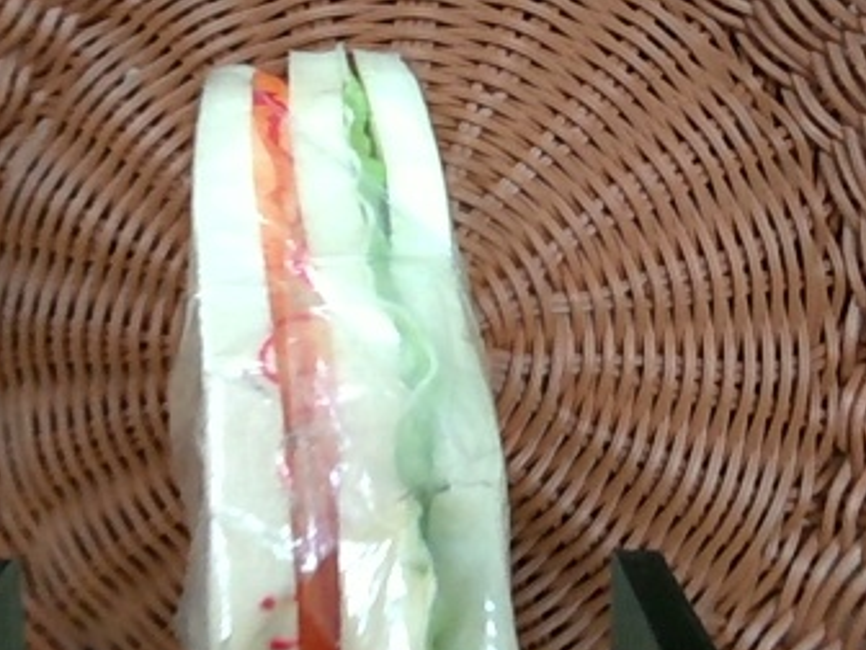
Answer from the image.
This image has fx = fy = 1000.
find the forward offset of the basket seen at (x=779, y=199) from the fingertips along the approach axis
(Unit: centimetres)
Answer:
8.8
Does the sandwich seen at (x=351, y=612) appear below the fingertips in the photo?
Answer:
yes
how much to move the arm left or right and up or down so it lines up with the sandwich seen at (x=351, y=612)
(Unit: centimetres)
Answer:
right 0.7, down 0.4
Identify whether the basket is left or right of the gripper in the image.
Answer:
right
